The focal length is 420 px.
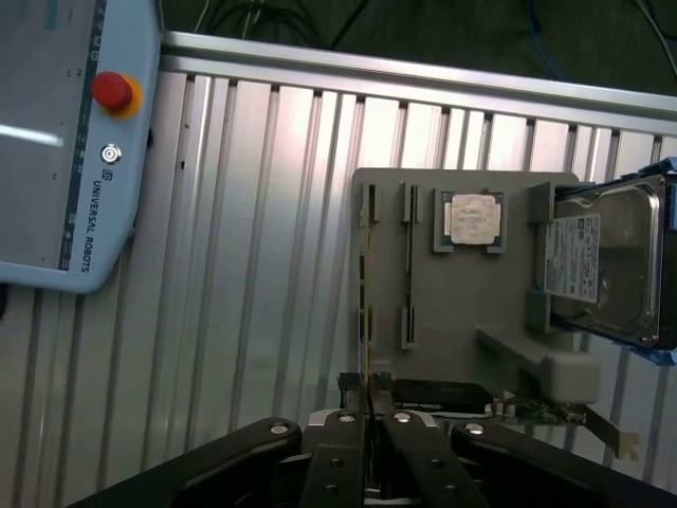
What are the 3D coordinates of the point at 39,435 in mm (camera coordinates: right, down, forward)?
(-282, 167, 390)

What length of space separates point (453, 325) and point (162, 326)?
0.889 feet

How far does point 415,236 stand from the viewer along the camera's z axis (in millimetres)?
379

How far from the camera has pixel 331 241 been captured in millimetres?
387

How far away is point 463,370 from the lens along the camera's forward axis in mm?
382

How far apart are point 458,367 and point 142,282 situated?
1.000 feet

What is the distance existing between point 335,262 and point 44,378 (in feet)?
0.97

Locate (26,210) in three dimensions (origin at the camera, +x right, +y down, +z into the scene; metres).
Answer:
(-0.268, -0.042, 0.356)

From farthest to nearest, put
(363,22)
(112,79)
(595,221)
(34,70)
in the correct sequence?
1. (363,22)
2. (34,70)
3. (112,79)
4. (595,221)

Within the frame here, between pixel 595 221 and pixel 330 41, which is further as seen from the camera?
pixel 330 41

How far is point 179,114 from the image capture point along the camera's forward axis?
386 mm

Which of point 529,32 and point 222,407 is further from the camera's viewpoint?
point 529,32

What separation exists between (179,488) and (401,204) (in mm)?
328

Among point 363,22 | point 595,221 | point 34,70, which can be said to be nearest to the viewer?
point 595,221

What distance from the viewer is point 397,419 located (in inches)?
4.39

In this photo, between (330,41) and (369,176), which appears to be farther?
(330,41)

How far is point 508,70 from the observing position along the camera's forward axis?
123.5cm

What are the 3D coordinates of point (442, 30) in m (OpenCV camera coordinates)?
(0.316, -0.686, 1.237)

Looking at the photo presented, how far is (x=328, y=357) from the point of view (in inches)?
15.33

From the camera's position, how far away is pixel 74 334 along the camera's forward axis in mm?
391

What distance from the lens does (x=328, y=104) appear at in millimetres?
386

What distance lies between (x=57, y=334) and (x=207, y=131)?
0.24 meters

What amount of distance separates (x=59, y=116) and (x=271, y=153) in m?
0.18
